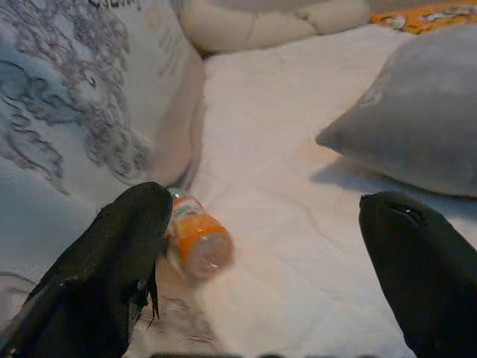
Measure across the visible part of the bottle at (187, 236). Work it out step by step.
Physical size ≈ 5.6 cm
Edge pixels: (171, 253), (210, 214)
Apparent size = √((210 - 171)² + (253 - 214)²) = 55 px
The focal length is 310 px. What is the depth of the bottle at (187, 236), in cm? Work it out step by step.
Distance = focal length × physical size / apparent size = 310 × 5.6 / 55 = 31.6 cm
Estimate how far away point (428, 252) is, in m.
0.069
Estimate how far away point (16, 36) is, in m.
0.220
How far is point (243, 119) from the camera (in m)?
0.616
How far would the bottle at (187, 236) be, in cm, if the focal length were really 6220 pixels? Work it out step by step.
Distance = focal length × physical size / apparent size = 6220 × 5.6 / 55 = 633.3 cm
